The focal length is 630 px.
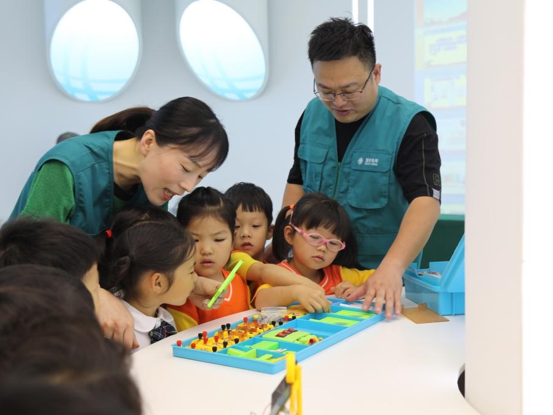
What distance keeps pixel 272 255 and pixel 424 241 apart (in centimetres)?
63

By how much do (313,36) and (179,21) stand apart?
2.19m

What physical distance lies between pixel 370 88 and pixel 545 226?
1.16 metres

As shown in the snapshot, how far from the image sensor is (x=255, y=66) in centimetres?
402

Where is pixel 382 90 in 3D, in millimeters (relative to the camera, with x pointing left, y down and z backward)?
(-345, -381, -2057)

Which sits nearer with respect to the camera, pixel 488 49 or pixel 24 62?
pixel 488 49

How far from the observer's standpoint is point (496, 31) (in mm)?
889

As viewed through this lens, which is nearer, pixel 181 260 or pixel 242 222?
pixel 181 260

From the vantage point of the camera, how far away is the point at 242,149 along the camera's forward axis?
13.8 feet

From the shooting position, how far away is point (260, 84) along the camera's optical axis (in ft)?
13.3

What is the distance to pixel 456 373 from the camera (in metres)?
1.10

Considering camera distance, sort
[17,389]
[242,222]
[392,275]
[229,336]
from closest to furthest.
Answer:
[17,389] → [229,336] → [392,275] → [242,222]

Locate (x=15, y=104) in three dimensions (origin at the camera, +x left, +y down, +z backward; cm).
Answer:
(158, -63, -383)

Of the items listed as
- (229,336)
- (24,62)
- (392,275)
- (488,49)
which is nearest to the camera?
(488,49)

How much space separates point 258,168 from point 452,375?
10.5ft

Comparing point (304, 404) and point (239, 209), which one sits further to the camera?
point (239, 209)

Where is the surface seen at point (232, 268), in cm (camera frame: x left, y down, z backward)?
(13, 18, -191)

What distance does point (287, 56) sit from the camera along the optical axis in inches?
158

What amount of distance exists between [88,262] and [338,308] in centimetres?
71

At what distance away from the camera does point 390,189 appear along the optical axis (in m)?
2.00

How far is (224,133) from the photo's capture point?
1646mm

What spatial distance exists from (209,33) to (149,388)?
10.7 feet

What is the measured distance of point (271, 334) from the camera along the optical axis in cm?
132
